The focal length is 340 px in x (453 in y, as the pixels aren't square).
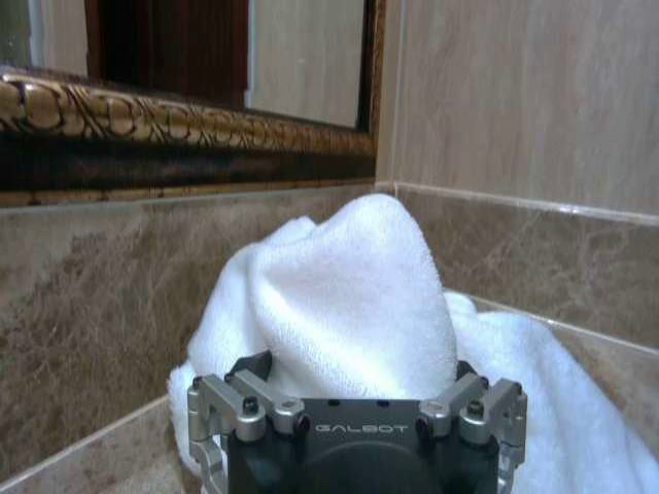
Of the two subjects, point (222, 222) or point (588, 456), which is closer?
point (588, 456)

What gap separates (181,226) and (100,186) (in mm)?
58

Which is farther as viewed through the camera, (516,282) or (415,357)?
(516,282)

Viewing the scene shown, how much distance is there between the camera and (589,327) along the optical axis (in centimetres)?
43.7

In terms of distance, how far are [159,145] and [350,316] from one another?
157 millimetres

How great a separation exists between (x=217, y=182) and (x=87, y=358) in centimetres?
13.1

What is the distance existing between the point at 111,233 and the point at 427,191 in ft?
1.46

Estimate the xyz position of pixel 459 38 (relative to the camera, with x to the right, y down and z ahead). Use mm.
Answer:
(193, -242, 511)

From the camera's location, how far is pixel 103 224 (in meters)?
0.22

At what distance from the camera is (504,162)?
49.0cm

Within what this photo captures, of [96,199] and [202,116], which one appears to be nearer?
[96,199]

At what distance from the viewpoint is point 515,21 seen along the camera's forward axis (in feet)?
1.54

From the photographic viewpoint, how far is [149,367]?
254mm

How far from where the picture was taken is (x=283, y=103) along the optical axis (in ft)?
2.31

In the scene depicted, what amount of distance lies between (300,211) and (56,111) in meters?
0.22

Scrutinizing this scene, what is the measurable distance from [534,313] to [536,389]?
0.953ft

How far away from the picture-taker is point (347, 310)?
0.655ft

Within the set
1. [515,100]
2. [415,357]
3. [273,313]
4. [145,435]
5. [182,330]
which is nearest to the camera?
[415,357]

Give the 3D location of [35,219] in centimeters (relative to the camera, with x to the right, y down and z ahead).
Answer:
(-16.6, -1.3, 18.8)

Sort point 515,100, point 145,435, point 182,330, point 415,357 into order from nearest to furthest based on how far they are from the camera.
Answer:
point 415,357
point 145,435
point 182,330
point 515,100

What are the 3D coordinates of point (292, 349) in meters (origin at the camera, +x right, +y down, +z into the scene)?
(-0.024, 0.044, 0.200)

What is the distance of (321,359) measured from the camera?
0.19m

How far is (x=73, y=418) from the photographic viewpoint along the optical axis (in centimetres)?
21.8
